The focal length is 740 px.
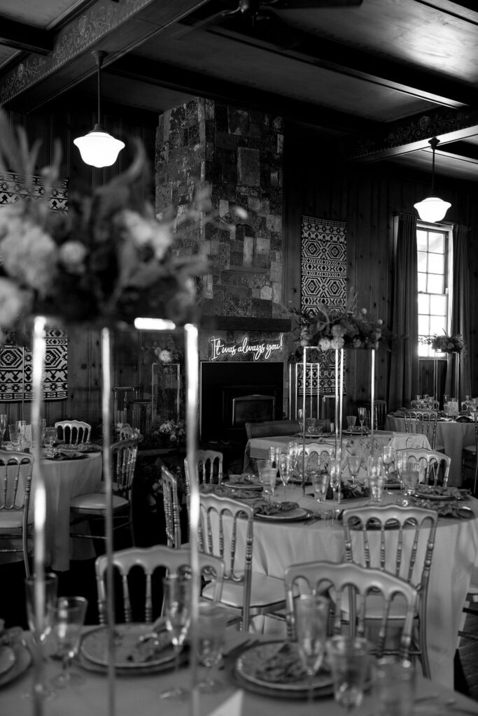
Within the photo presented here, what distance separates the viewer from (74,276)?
4.72 ft

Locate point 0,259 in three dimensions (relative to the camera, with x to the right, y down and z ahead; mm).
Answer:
(-2098, -871, 6508)

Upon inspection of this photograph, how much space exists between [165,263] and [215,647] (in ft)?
2.98

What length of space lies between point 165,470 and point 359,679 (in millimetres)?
2489

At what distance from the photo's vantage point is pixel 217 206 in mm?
7957

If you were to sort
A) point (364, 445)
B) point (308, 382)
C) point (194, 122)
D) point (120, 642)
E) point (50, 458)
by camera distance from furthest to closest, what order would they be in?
point (308, 382)
point (194, 122)
point (364, 445)
point (50, 458)
point (120, 642)

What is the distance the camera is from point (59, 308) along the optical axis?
1450mm

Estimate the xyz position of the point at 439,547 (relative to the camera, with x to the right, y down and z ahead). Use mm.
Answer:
(919, 872, 3398)

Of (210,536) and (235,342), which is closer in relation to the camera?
(210,536)

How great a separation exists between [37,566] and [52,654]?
611 millimetres

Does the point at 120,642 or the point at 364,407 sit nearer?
the point at 120,642

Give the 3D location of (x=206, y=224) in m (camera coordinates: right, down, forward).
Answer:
(-0.34, -1.40, 7.75)

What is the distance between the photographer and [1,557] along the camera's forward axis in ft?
17.8

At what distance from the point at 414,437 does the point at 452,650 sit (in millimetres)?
3854

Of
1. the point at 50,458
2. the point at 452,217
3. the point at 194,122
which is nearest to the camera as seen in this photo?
the point at 50,458

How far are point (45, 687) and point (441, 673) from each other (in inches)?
85.0

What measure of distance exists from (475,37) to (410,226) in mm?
4574

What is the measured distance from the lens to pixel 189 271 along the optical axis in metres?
1.55

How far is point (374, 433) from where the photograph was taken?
23.3 feet

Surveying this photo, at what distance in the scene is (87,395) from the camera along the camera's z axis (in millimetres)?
7875

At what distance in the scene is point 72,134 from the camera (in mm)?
7832

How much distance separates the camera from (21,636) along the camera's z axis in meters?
1.98

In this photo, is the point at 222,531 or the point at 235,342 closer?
the point at 222,531
